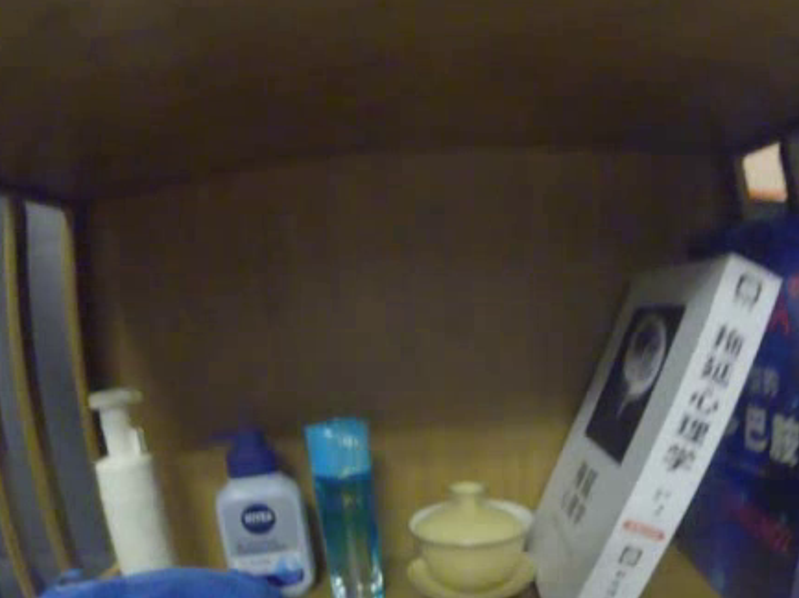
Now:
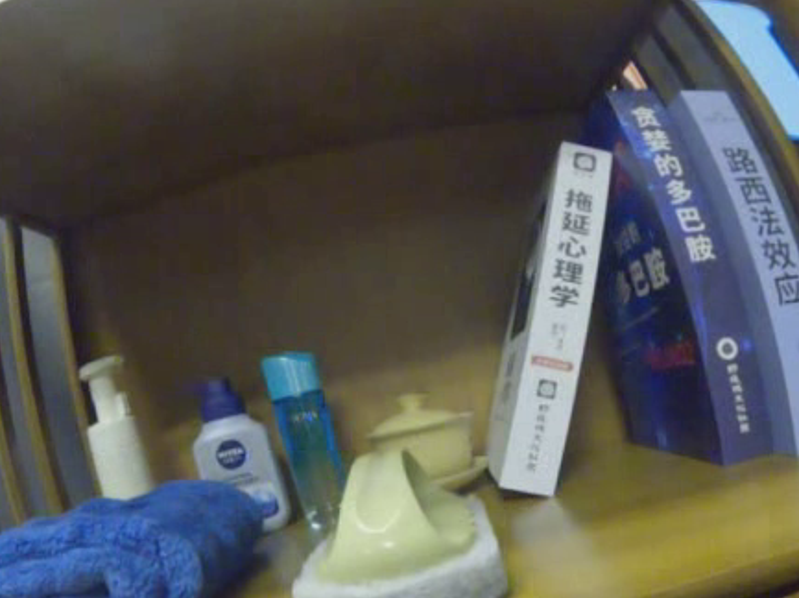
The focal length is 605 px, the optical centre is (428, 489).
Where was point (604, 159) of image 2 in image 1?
[771, 289]
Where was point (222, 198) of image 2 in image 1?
[277, 188]
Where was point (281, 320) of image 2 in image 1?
[326, 347]
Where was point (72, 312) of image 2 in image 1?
[83, 304]
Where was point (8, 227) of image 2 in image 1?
[8, 209]
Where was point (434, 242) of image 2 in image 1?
[521, 288]
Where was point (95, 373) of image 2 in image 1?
[107, 405]
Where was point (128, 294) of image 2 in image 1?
[150, 287]
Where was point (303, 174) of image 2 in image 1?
[381, 174]
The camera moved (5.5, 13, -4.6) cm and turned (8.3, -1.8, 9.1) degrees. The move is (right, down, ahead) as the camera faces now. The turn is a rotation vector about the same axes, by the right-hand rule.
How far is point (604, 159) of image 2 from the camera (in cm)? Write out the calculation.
In image 1: (771, 289)
Lens distortion: too large to triangulate
Estimated depth ≈ 31.4 cm
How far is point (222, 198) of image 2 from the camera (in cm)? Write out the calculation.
In image 1: (277, 188)
Lens distortion: too large to triangulate
Estimated depth ≈ 48.1 cm
